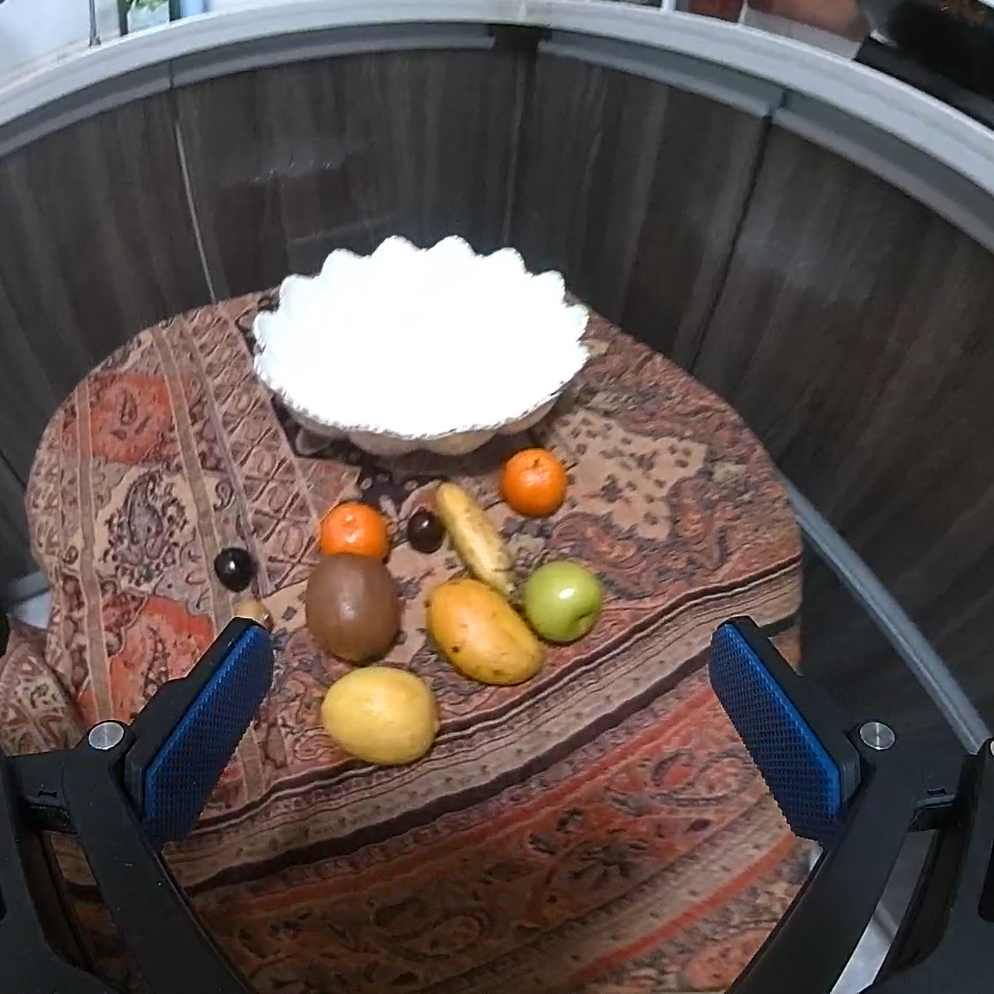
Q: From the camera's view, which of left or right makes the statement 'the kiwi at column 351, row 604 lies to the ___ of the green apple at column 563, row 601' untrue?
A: Right.
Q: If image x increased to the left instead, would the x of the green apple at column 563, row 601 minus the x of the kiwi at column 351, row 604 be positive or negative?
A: Negative.
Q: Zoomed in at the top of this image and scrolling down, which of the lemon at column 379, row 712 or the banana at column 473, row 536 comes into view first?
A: The banana.
